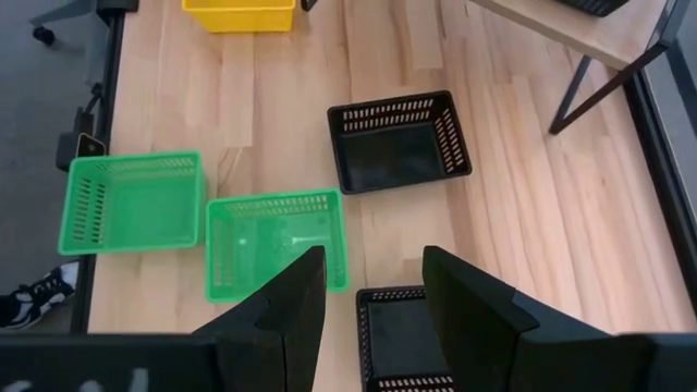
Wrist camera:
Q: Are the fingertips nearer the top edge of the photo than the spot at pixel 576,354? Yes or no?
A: Yes.
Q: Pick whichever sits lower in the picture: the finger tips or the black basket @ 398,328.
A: In the picture, the black basket @ 398,328 appears lower than the finger tips.
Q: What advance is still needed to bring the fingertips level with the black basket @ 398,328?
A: 235mm along the approach axis.
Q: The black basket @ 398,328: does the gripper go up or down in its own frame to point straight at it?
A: Move down.
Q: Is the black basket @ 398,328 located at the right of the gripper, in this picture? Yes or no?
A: yes
